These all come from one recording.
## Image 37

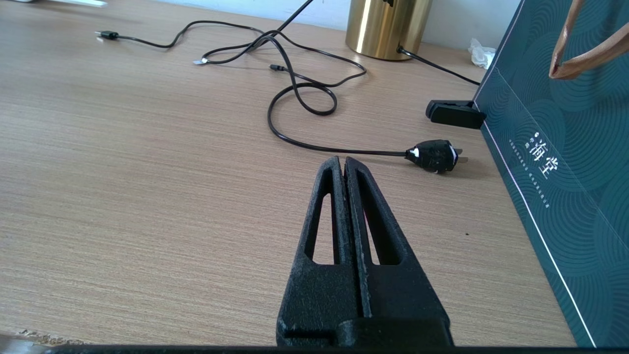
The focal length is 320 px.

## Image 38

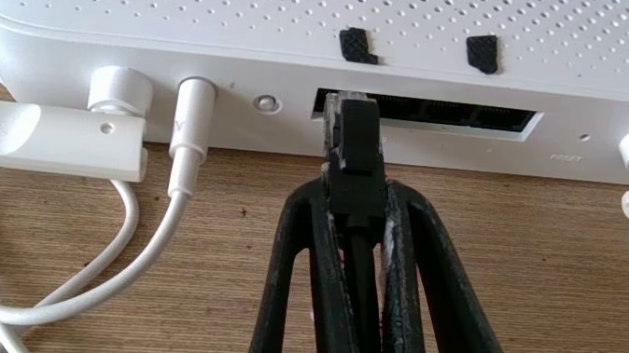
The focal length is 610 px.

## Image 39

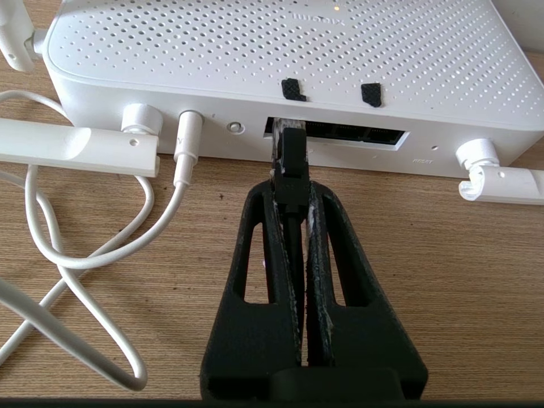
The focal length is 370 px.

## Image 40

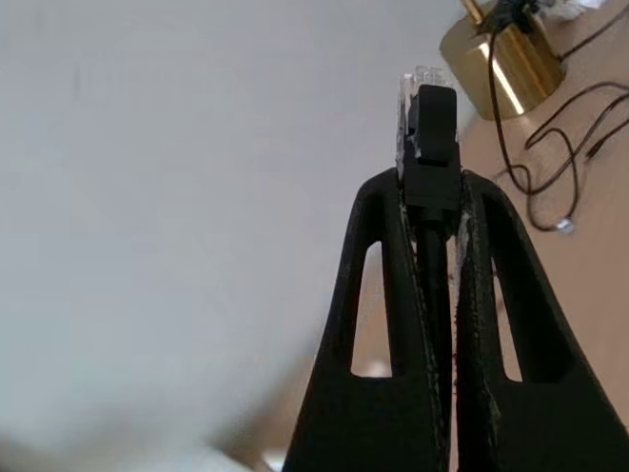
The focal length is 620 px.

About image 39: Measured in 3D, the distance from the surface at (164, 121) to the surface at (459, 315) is 13 centimeters.
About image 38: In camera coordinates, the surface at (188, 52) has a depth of 13 centimeters.
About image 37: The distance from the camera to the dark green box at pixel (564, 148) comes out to 24 centimeters.
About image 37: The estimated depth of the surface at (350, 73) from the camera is 47 centimeters.
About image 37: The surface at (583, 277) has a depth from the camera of 20 centimeters.
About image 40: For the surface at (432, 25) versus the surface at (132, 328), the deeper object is the surface at (432, 25).
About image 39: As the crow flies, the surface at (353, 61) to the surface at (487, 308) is 11 centimeters.
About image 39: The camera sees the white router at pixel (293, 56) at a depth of 14 centimeters.
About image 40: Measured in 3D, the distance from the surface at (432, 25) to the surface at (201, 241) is 42 centimeters.
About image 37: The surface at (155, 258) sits 21 centimeters from the camera.
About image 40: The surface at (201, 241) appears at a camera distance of 58 centimeters.
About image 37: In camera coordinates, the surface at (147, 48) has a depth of 44 centimeters.
